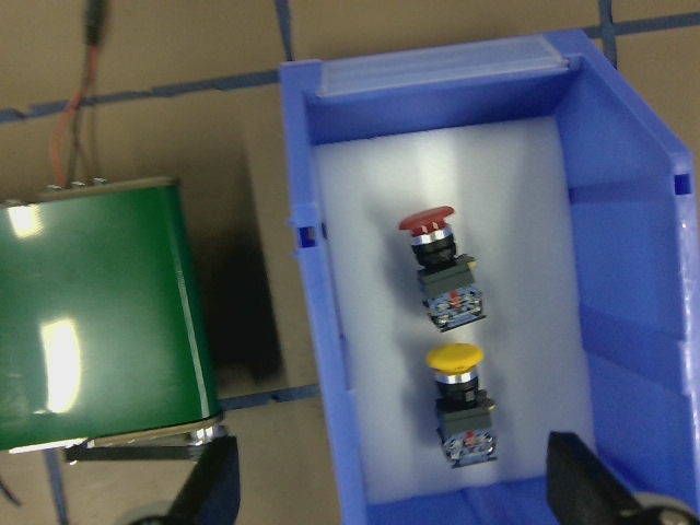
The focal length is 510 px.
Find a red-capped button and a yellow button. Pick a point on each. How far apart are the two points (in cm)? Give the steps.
Red-capped button: at (427, 221), depth ≈ 32.4 cm
Yellow button: at (455, 358), depth ≈ 33.9 cm
Gap in the image plane ≈ 9.3 cm
Depth gap = 33.9 - 32.4 = 1.5 cm
Distance = sqrt(gap in the image plane^2 + depth gap^2) = sqrt(9.3^2 + 1.5^2) = 9.4 cm
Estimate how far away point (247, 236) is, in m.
0.383
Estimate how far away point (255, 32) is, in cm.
36.9
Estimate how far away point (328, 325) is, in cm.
25.2
